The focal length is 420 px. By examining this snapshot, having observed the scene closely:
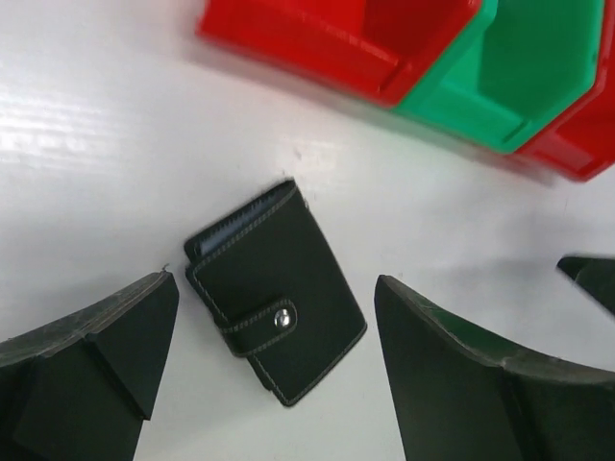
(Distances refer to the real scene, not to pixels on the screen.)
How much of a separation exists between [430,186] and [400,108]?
8.3cm

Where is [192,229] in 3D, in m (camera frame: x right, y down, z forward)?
(-0.059, -0.001, 0.210)

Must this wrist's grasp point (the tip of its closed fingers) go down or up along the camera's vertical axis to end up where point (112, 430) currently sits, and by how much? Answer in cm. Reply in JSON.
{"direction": "down", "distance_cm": 2.9}

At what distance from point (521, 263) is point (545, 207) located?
62 mm

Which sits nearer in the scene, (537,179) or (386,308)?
(386,308)

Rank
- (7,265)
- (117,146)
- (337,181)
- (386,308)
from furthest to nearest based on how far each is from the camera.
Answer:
(337,181) → (117,146) → (7,265) → (386,308)

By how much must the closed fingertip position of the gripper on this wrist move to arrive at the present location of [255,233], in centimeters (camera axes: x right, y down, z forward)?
(-1.5, -1.7, 6.5)

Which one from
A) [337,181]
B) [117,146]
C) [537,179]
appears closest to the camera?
[117,146]

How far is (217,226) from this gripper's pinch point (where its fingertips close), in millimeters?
74

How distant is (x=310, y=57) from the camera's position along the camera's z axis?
0.20 metres

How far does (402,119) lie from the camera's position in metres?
0.29

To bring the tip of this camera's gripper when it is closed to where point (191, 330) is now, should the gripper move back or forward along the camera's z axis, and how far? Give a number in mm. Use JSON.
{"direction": "forward", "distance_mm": 65}

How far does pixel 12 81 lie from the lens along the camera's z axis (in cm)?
16.2

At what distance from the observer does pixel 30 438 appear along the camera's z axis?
6.5 centimetres

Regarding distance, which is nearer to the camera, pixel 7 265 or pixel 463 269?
pixel 7 265

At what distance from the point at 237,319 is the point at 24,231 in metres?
0.10

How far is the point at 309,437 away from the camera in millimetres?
264

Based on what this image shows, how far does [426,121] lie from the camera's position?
0.873 ft

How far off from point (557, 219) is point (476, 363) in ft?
1.35

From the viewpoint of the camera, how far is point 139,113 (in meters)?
0.19

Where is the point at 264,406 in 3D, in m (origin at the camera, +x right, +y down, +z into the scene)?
(-0.025, 0.104, 0.242)

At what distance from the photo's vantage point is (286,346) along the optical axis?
0.749ft

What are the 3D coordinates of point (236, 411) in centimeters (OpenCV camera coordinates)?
(-4.0, 10.2, 23.2)

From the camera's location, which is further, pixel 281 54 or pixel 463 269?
pixel 463 269

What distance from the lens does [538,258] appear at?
0.41 m

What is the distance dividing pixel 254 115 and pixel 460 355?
18.1cm

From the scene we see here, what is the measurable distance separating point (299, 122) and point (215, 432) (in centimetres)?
18.1
